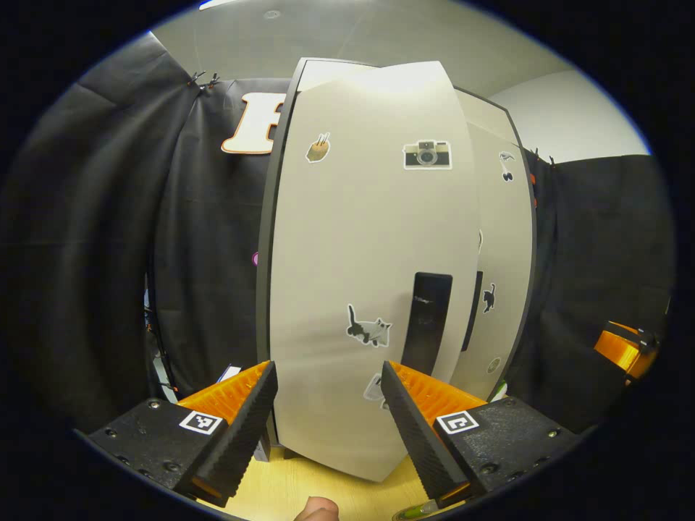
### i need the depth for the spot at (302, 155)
About 0.281m.

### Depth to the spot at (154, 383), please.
The camera is 0.463m from the spot at (154, 383).

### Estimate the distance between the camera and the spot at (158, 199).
Depth: 0.490m.

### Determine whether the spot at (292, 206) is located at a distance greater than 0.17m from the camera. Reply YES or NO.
YES

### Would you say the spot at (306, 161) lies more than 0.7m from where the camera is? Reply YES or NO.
NO

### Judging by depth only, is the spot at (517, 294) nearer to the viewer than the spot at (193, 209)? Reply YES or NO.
YES

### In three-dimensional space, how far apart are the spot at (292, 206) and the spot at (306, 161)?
0.072m or so.

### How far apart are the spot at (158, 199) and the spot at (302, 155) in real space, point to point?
Roughly 0.539m in a straight line.

